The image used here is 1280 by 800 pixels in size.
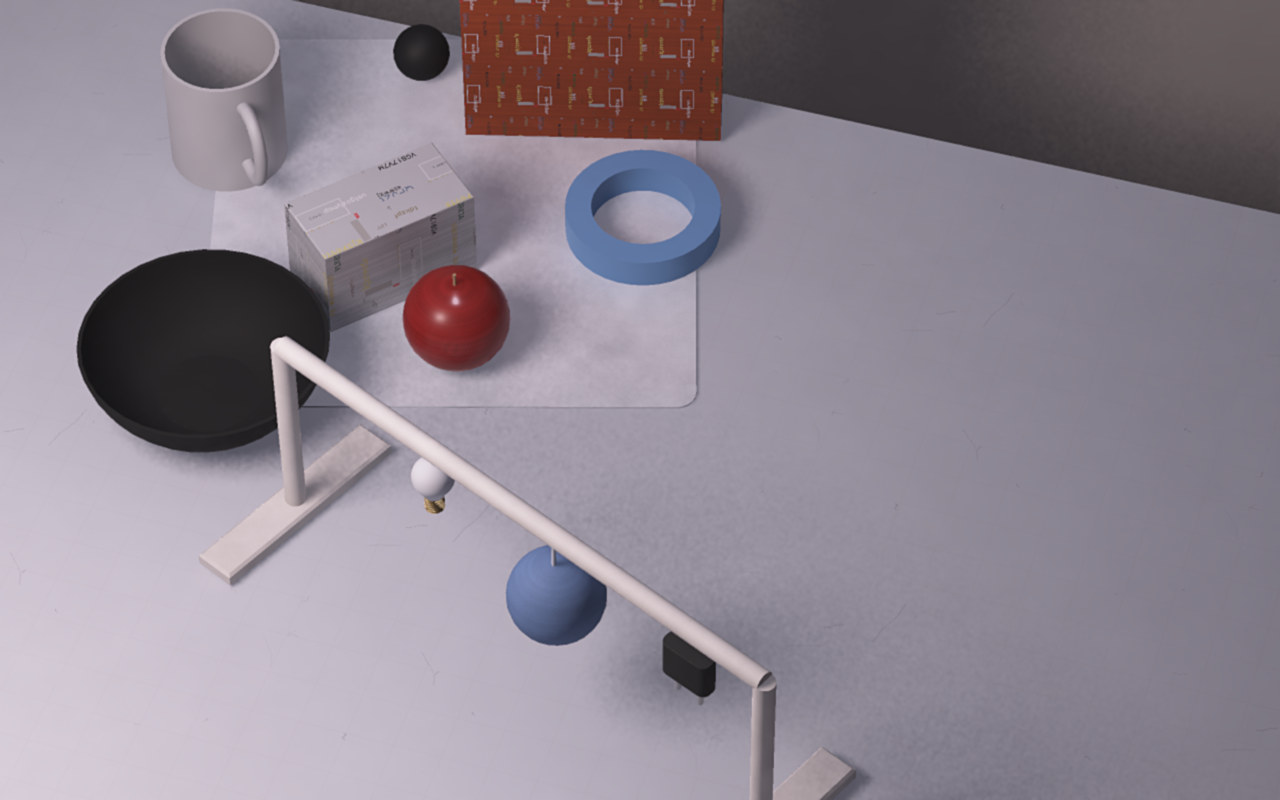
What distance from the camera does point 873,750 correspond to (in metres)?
3.115

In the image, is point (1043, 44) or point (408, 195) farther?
point (1043, 44)

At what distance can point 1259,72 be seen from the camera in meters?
3.714

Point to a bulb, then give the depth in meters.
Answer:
[431, 485], 3.070 meters

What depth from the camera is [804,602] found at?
319.8cm

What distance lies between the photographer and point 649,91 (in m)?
3.446

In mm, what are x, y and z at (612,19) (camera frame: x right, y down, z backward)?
(-20, -276, -3392)

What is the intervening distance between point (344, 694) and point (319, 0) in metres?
0.997

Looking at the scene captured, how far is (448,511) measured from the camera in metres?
3.252

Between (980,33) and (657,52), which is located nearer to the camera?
(657,52)

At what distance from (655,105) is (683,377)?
23.9 cm

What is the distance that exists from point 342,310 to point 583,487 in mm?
230

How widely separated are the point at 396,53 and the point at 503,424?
1.159 feet

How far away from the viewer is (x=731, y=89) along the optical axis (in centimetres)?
391.0

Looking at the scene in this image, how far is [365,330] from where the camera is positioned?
3.361 meters

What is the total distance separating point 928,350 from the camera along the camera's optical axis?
10.987ft

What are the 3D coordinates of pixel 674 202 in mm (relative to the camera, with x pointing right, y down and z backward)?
(25, -146, -3443)

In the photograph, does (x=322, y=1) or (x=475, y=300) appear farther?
(x=322, y=1)
